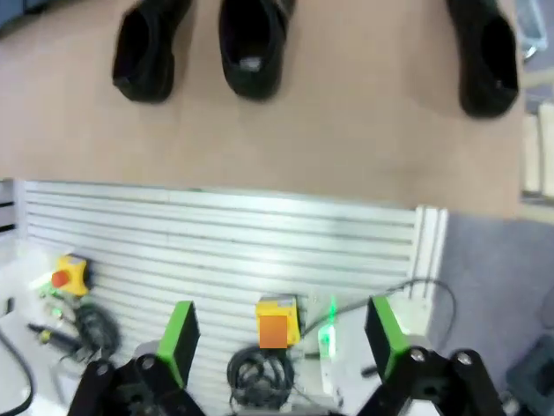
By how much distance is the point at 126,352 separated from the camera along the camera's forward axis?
0.684m

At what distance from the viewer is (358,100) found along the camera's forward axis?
405 mm

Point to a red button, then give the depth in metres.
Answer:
(60, 278), 0.584 metres

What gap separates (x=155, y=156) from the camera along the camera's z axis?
1.507ft

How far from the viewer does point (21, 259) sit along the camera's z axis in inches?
24.00

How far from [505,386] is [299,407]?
1.562 meters

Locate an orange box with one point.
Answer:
(276, 324)

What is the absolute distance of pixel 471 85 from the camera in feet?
1.081

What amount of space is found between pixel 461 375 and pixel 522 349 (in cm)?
189.4

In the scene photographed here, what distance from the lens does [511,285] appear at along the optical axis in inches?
48.79

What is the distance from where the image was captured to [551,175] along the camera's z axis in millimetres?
741

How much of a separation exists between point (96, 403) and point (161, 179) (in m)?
0.422

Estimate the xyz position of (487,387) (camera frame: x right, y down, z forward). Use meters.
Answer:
(0.064, 0.054, 0.071)

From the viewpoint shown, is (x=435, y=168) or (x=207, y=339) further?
(x=207, y=339)

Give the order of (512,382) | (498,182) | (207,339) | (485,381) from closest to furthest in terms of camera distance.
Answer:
(485,381)
(498,182)
(207,339)
(512,382)

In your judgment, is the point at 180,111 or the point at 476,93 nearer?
the point at 476,93

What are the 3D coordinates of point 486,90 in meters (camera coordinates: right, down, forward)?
(0.249, -0.142, 0.306)

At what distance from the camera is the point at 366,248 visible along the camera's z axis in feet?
1.845

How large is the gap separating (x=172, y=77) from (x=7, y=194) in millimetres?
2045
